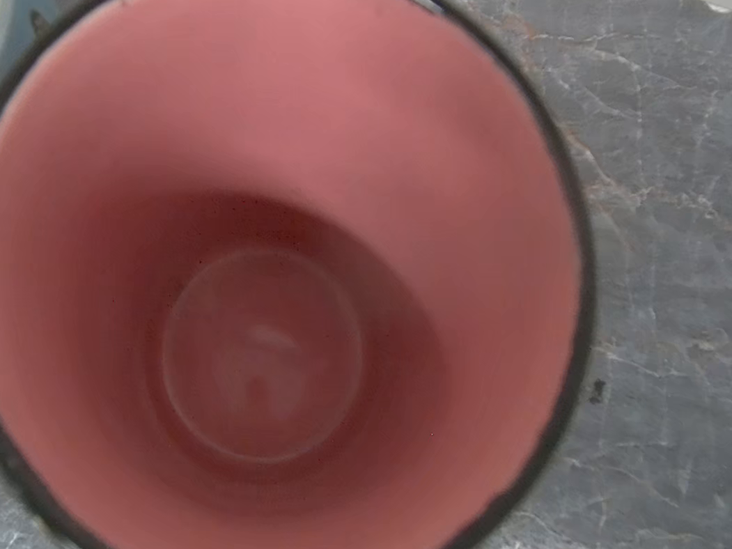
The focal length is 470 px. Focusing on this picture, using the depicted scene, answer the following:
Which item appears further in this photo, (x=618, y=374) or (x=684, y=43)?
(x=684, y=43)

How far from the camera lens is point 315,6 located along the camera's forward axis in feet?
0.254

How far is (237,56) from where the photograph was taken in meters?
0.080

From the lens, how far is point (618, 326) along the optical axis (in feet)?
0.659

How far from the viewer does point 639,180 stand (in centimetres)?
21.9

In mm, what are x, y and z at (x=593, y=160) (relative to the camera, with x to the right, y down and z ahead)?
(89, -43, 218)

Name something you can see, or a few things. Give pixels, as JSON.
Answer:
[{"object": "pink mug", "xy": [268, 289]}]

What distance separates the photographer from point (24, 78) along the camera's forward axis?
0.059 metres

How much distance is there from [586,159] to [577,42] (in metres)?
0.052

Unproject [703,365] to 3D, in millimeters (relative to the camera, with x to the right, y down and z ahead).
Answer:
(121, 33, 202)

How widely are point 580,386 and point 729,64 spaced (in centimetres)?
23.3

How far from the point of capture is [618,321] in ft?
0.662

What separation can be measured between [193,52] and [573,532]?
18.6cm

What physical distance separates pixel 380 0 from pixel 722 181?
0.201 meters

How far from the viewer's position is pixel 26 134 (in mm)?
60

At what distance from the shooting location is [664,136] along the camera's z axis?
0.226 metres

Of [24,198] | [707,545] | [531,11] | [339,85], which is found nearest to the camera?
[24,198]

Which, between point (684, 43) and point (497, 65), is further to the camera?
point (684, 43)
